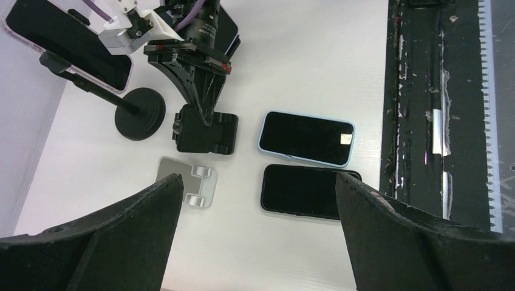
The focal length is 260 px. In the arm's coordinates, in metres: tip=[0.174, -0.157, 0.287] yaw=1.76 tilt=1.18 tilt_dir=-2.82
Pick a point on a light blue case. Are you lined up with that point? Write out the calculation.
Light blue case: at (263, 151)
Spot straight below the gripper: (312, 204)
Offset right in the image ≈ -0.074 m
Offset up in the image ≈ 0.090 m
Image right, in the arm's axes = (cos(yaw), sin(yaw)) = (cos(1.76), sin(1.76)) = (-0.188, 0.982)
Image up, in the arm's axes = (-sin(yaw), cos(yaw)) = (-0.982, -0.188)
Move = offset right × image right + offset up × image up = -0.074 × (-0.188, 0.982) + 0.090 × (-0.982, -0.188) = (-0.074, -0.090) m
Goal = tip + move = (0.174, -0.157) + (-0.074, -0.090) = (0.100, -0.247) m
Length of the move = √((-0.074)² + (-0.090)²) = 0.117 m
Lined up (within 0.02 m)? 0.117 ≥ 0.02, so no
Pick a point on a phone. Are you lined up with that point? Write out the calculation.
Phone: at (297, 190)
Spot straight below the gripper: (312, 204)
Offset right in the image ≈ -0.020 m
Offset up in the image ≈ 0.022 m
Image right, in the arm's axes = (cos(yaw), sin(yaw)) = (cos(1.76), sin(1.76)) = (-0.188, 0.982)
Image up, in the arm's axes = (-sin(yaw), cos(yaw)) = (-0.982, -0.188)
Move = offset right × image right + offset up × image up = -0.020 × (-0.188, 0.982) + 0.022 × (-0.982, -0.188) = (-0.018, -0.024) m
Goal = tip + move = (0.174, -0.157) + (-0.018, -0.024) = (0.156, -0.181) m
Length of the move = √((-0.018)² + (-0.024)²) = 0.030 m
Lined up (within 0.02 m)? 0.030 ≥ 0.02, so no
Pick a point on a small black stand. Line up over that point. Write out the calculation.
Small black stand: at (201, 139)
Spot straight below the gripper: (312, 204)
Offset right in the image ≈ -0.162 m
Offset up in the image ≈ 0.102 m
Image right, in the arm's axes = (cos(yaw), sin(yaw)) = (cos(1.76), sin(1.76)) = (-0.188, 0.982)
Image up, in the arm's axes = (-sin(yaw), cos(yaw)) = (-0.982, -0.188)
Move = offset right × image right + offset up × image up = -0.162 × (-0.188, 0.982) + 0.102 × (-0.982, -0.188) = (-0.070, -0.178) m
Goal = tip + move = (0.174, -0.157) + (-0.070, -0.178) = (0.104, -0.335) m
Length of the move = √((-0.070)² + (-0.178)²) = 0.191 m
Already lined up (within 0.02 m)? 0.191 ≥ 0.02, so no
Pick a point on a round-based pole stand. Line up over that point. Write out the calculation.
Round-based pole stand: at (138, 123)
Spot straight below the gripper: (312, 204)
Offset right in the image ≈ -0.327 m
Offset up in the image ≈ 0.162 m
Image right, in the arm's axes = (cos(yaw), sin(yaw)) = (cos(1.76), sin(1.76)) = (-0.188, 0.982)
Image up, in the arm's axes = (-sin(yaw), cos(yaw)) = (-0.982, -0.188)
Move = offset right × image right + offset up × image up = -0.327 × (-0.188, 0.982) + 0.162 × (-0.982, -0.188) = (-0.098, -0.352) m
Goal = tip + move = (0.174, -0.157) + (-0.098, -0.352) = (0.076, -0.509) m
Length of the move = √((-0.098)² + (-0.352)²) = 0.365 m
Already lined up (within 0.02 m)? 0.365 ≥ 0.02, so no
